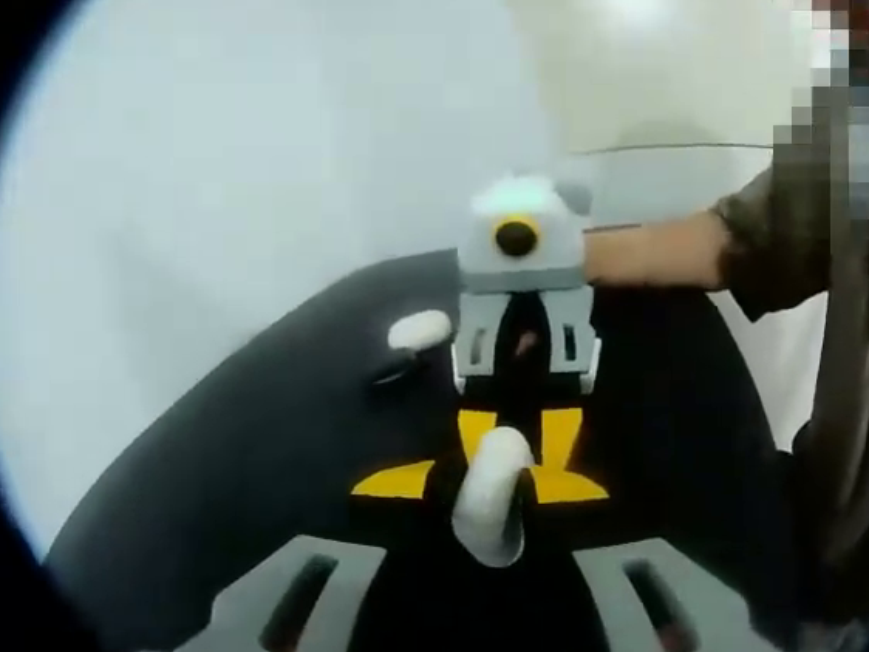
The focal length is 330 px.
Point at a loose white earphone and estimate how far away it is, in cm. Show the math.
Location: (421, 331)
Edge pixels: (389, 342), (451, 321)
Apparent size = sqrt((451 - 389)^2 + (342 - 321)^2) = 65 px
Actual size ≈ 6.3 cm
Distance from the camera = focal length * actual size / apparent size = 330 * 6.3 / 65 = 32.0 cm
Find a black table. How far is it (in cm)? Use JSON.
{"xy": [254, 445], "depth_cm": 22.4}
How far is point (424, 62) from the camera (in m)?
0.534
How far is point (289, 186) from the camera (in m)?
0.589
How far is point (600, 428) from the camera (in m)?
0.173
